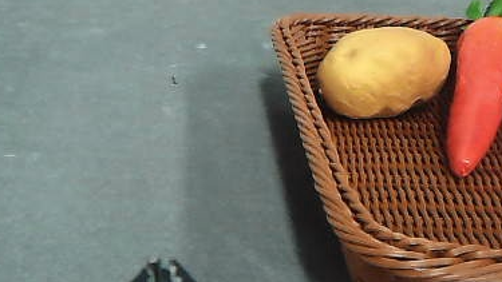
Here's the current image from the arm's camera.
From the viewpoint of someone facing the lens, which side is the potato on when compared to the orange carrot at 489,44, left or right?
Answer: right
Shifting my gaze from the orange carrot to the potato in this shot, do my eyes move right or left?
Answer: left
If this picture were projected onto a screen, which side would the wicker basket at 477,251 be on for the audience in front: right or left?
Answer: right
